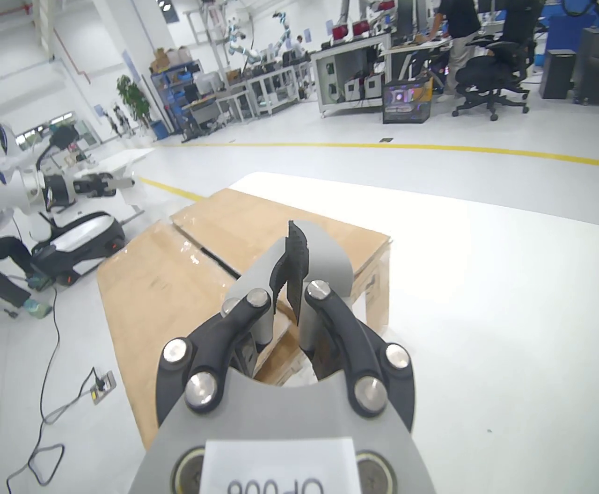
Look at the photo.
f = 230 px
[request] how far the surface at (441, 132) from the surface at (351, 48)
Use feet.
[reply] The surface at (351, 48) lies at a distance from the surface at (441, 132) of about 5.7 ft.
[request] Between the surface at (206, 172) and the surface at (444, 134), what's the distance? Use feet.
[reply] A straight line from the surface at (206, 172) to the surface at (444, 134) would be 9.1 ft long.
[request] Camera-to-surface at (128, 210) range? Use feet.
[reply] Judging by eye, the surface at (128, 210) is 7.9 ft from the camera.
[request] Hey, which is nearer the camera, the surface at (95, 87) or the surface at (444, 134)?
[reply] Comparing the surface at (95, 87) and the surface at (444, 134), the smaller distance from the camera belongs to the surface at (444, 134).
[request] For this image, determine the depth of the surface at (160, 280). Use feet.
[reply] The distance from the camera to the surface at (160, 280) comes out to 0.8 ft.
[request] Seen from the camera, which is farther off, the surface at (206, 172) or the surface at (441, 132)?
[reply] When the surface at (206, 172) and the surface at (441, 132) are compared by camera distance, the farther is the surface at (206, 172).
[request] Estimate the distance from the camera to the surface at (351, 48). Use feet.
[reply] The surface at (351, 48) sits 9.1 ft from the camera.
